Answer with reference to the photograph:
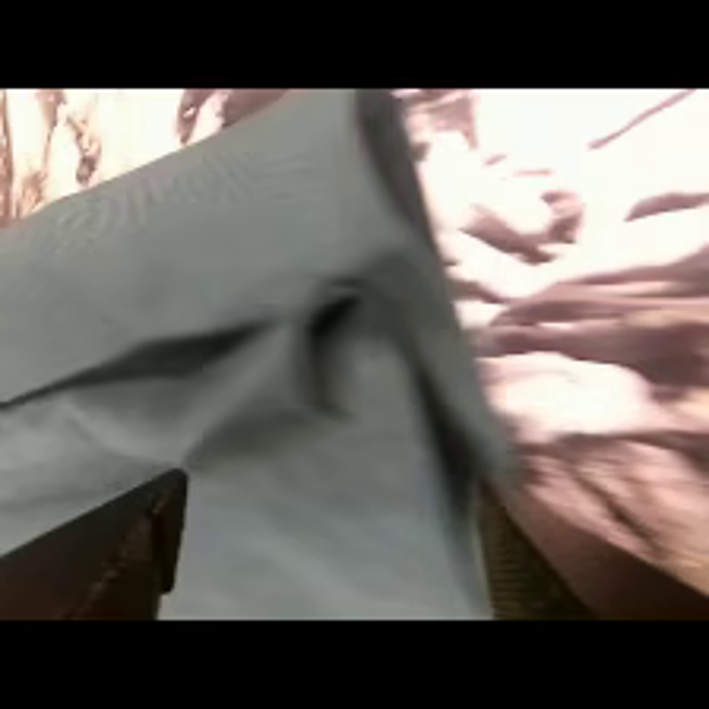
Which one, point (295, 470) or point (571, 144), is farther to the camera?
point (295, 470)

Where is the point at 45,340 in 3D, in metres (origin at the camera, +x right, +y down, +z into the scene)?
(-0.095, -0.020, 0.265)

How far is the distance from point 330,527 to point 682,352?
0.417ft

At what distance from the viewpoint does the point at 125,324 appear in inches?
9.53

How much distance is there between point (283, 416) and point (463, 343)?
6.6 cm

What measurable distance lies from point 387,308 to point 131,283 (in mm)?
86

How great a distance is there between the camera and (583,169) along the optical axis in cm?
16.0

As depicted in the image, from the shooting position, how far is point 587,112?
0.154m

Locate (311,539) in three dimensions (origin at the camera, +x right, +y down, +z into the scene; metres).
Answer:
(0.001, 0.052, 0.260)

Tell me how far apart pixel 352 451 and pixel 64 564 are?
0.116 m

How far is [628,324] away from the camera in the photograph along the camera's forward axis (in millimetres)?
174

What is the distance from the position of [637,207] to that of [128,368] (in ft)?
0.552

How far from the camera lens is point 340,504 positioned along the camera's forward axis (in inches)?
9.69

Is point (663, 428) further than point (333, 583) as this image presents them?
No

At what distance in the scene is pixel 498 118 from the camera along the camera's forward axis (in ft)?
0.535

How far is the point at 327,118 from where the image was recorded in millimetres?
180

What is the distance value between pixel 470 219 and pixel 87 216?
0.121 meters

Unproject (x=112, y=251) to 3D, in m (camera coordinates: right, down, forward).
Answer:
(-0.062, -0.045, 0.230)

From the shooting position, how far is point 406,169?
0.586 ft

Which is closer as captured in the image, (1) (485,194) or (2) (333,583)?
(1) (485,194)

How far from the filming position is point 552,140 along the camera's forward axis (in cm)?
16.0
